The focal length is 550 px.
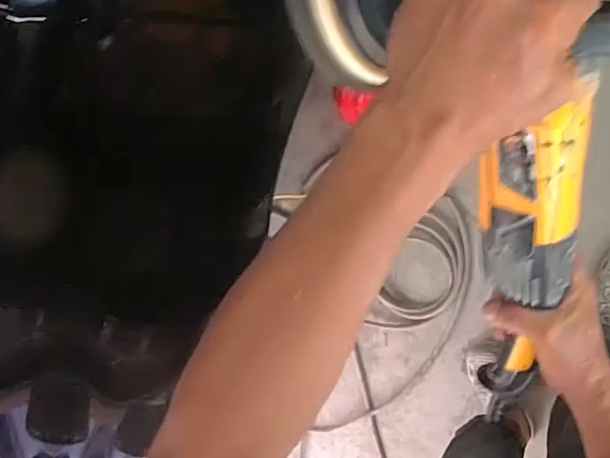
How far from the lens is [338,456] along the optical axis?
1.59 m

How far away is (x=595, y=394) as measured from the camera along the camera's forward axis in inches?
15.15

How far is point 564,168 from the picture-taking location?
352mm

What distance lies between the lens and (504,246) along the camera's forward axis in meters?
0.39

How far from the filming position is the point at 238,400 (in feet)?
0.90

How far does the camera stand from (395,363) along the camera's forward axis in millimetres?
1398

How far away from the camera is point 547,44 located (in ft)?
0.74

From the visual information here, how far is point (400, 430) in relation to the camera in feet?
4.79

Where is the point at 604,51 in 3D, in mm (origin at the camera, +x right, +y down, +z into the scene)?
(149, -96, 241)

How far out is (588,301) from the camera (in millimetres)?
409

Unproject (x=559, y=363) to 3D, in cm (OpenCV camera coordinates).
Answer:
(20.5, 10.4, 39.9)
